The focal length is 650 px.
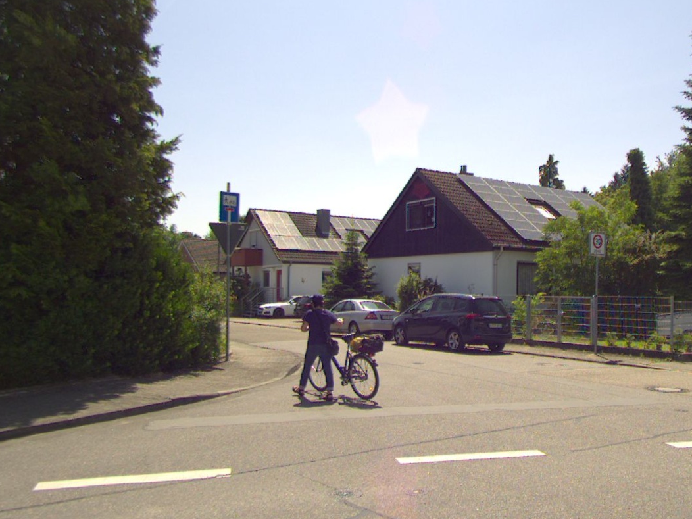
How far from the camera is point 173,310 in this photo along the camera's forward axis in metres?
12.1

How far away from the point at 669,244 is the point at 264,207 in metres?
31.0

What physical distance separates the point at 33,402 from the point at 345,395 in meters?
3.99

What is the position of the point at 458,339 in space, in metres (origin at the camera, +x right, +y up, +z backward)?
(3.24, -2.19, -18.30)

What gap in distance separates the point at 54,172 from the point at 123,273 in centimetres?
183

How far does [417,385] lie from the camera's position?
10.7 meters

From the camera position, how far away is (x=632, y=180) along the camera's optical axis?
4841cm

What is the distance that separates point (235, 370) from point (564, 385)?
19.7 feet

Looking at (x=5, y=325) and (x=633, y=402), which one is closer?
(x=633, y=402)

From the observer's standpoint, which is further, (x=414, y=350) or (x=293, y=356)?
(x=414, y=350)

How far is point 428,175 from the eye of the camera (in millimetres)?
29860

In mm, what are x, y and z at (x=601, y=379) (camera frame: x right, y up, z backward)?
(4688, -2112, -11373)

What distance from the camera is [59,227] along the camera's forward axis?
10.2 meters

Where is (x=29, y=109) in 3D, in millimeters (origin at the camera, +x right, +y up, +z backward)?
(-4742, 2163, -10538)

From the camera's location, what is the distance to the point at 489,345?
19389 mm

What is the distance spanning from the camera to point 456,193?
95.0 feet

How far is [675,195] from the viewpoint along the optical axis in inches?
917

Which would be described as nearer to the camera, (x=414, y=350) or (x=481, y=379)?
(x=481, y=379)

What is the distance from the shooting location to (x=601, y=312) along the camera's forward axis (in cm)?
2420

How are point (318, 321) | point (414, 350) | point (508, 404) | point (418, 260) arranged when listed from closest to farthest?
point (508, 404)
point (318, 321)
point (414, 350)
point (418, 260)

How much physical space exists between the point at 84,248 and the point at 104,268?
601 millimetres

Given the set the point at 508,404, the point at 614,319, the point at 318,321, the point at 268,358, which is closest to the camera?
the point at 508,404

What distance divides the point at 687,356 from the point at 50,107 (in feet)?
48.3
